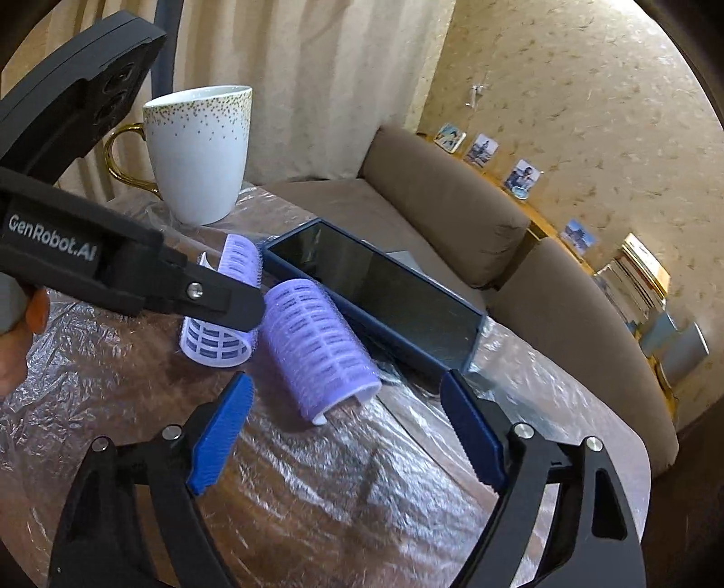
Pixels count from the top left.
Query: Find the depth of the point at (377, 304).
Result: About 17.3 cm from the camera.
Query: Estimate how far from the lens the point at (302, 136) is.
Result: About 115.3 cm.
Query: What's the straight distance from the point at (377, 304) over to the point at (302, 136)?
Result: I get 129.1 cm.
